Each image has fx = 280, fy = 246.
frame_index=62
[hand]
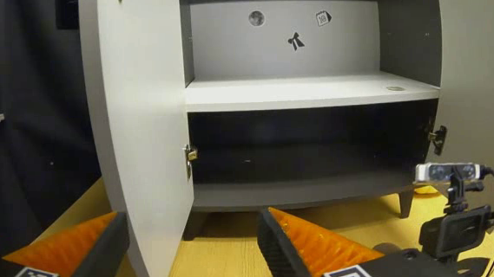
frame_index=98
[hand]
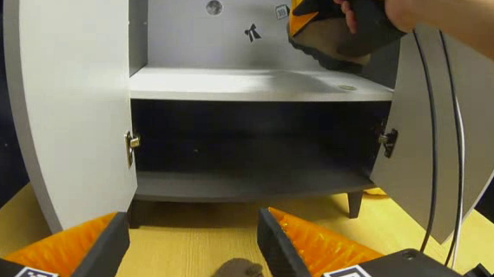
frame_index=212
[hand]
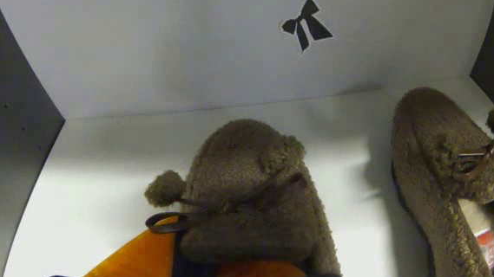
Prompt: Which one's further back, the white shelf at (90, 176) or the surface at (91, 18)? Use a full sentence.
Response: Of the white shelf at (90, 176) and the surface at (91, 18), the one with the larger depth is the white shelf at (90, 176).

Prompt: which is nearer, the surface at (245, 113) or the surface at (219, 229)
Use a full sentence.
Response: From the camera's viewpoint, the closer of the surface at (245, 113) and the surface at (219, 229) is the surface at (219, 229).

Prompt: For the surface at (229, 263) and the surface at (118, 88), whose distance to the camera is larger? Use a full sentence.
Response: Of the surface at (229, 263) and the surface at (118, 88), the one sitting further away is the surface at (118, 88).

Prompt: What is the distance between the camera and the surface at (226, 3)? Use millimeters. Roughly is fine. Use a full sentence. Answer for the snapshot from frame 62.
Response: Measured from the camera, the surface at (226, 3) is 587mm away.

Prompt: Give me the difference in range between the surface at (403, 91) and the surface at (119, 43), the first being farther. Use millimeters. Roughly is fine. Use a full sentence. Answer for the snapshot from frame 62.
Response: Taking the surface at (119, 43) as the reference, the surface at (403, 91) is farther away by 260mm.

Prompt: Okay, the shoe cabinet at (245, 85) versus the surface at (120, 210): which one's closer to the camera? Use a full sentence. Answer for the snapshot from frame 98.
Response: Between the shoe cabinet at (245, 85) and the surface at (120, 210), the lens is nearest to the surface at (120, 210).

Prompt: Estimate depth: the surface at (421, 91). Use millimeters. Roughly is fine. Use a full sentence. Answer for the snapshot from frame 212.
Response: Looking through the camera, the surface at (421, 91) is about 190mm away.

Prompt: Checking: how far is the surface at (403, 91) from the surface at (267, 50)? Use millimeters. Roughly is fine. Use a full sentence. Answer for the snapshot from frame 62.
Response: A string stretched from the surface at (403, 91) to the surface at (267, 50) would measure 353mm.

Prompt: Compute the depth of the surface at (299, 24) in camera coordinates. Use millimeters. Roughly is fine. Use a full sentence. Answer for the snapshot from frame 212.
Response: The surface at (299, 24) lies at roughly 192mm from the camera.

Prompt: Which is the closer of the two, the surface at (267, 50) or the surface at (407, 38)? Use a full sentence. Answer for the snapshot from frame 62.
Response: In the depth comparison of the surface at (267, 50) and the surface at (407, 38), the closer one is the surface at (407, 38).

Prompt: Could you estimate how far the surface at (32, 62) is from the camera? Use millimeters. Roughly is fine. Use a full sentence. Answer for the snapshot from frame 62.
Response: The scene depth at the surface at (32, 62) is 728mm.

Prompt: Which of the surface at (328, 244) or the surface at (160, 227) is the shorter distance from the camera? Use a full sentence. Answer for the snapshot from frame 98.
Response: Between the surface at (160, 227) and the surface at (328, 244), the nearer to the camera turns out to be the surface at (328, 244).

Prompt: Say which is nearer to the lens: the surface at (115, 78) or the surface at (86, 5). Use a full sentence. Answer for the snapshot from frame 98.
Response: The surface at (115, 78) and the surface at (86, 5) differ in depth, and the closer of them is the surface at (86, 5).

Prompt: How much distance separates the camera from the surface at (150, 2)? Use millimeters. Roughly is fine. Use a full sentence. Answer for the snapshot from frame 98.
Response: Relative to the camera, the surface at (150, 2) sits at a depth of 544mm.

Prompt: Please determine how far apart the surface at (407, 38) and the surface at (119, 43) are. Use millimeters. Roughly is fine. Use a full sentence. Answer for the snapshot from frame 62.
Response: The Euclidean distance from the surface at (407, 38) to the surface at (119, 43) measures 599mm.

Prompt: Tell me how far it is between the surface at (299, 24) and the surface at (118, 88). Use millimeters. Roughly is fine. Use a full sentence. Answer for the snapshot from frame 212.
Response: The 3D distance between the surface at (299, 24) and the surface at (118, 88) comes to 168mm.

